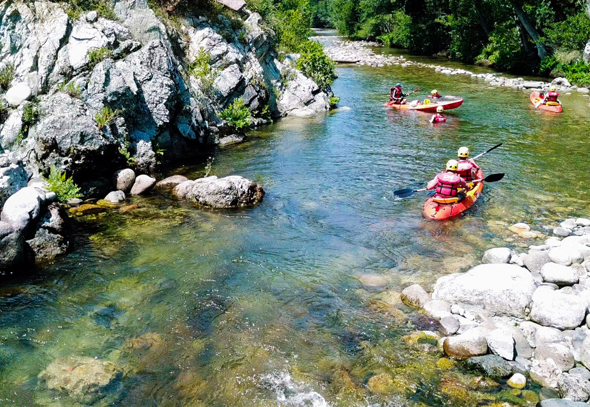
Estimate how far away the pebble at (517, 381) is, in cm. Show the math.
Edges: (506, 382), (526, 382)
Physical span: about 25.8 cm
Span in the image = 526 - 506 = 20 px
Focal length: about 480 px
Depth = focal length * physical span / span in the image = 480 * 25.8 / 20 = 619.2 cm
